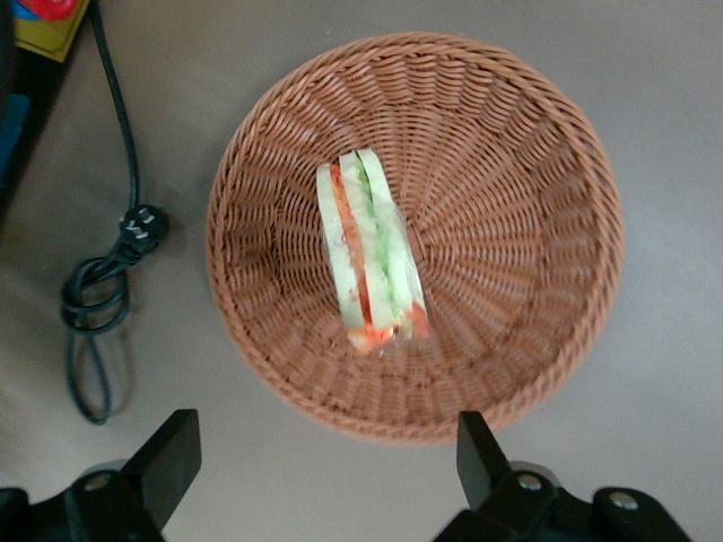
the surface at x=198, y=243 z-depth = 388 millimetres
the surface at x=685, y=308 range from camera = 342 millimetres
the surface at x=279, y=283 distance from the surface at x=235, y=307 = 46 millimetres
